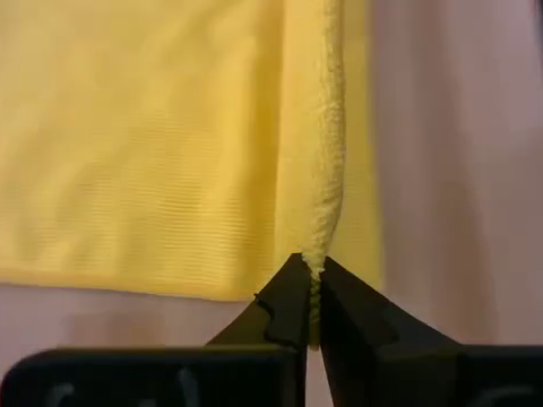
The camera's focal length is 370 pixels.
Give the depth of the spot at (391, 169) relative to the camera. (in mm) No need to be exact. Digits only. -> 199
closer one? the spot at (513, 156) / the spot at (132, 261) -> spot at (132, 261)
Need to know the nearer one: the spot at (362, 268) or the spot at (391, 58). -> spot at (362, 268)
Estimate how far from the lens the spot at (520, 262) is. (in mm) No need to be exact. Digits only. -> 198
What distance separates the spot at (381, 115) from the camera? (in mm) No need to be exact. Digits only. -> 205
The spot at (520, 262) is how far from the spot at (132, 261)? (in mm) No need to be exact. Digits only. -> 204
